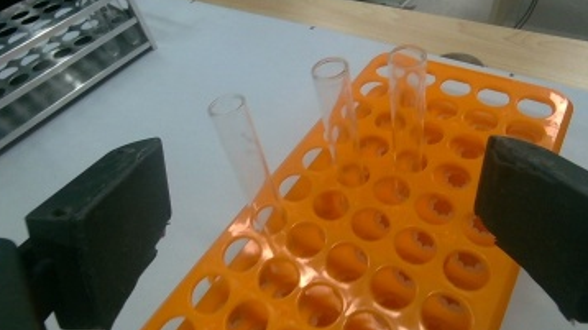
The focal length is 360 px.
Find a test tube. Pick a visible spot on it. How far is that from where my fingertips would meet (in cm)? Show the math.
Where the fingertips would meet: pixel (324, 178), depth: about 11.2 cm
Test tube: pixel (329, 69), depth: about 14.7 cm
Forward = object depth - fingertip depth = 14.7 - 11.2 = 3.5 cm
Right of the fingertips: about 0.5 cm
Down from the fingertips: about -4.3 cm
Total distance = sqrt(forward^2 + right^2 + down^2) = sqrt(3.5^2 + 0.5^2 + (-4.3)^2) = 5.6 cm
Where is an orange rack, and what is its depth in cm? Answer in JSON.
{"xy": [363, 270], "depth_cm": 15.9}
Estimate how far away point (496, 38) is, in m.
0.36
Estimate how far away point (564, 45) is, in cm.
33.6
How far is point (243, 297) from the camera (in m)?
0.16
